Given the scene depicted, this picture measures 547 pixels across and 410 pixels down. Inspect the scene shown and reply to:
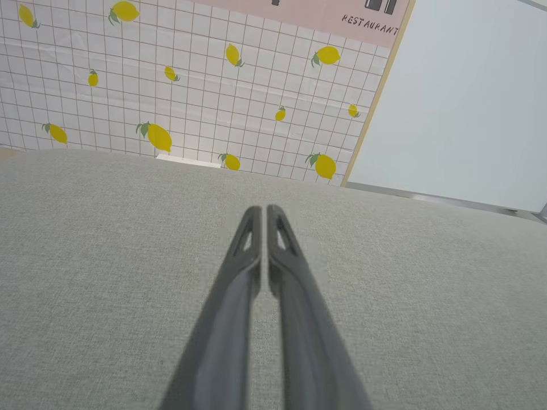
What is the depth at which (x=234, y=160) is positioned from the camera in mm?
965

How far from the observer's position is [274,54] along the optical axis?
798mm

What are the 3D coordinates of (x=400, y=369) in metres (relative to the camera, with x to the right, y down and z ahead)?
(0.100, 0.130, 0.224)

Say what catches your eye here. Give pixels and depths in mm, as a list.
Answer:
- lemon-patterned wall panel [163,90]: 819 mm

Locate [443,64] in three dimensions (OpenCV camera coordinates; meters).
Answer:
(0.608, -0.502, 0.990)

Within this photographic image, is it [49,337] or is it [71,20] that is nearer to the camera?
[49,337]

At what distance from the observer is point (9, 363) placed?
162mm

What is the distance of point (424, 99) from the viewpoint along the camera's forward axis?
105.4 centimetres

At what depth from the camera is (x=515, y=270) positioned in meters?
0.377

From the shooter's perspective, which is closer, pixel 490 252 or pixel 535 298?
pixel 535 298

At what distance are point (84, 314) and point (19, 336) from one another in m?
0.041

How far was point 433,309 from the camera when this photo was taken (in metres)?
0.282

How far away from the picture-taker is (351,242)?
34.3cm

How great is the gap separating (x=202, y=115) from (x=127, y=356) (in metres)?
0.803

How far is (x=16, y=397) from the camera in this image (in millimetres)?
149

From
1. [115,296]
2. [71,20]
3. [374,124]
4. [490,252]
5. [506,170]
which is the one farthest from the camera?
[506,170]

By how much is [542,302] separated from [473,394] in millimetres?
198

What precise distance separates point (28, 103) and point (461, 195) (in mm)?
1754
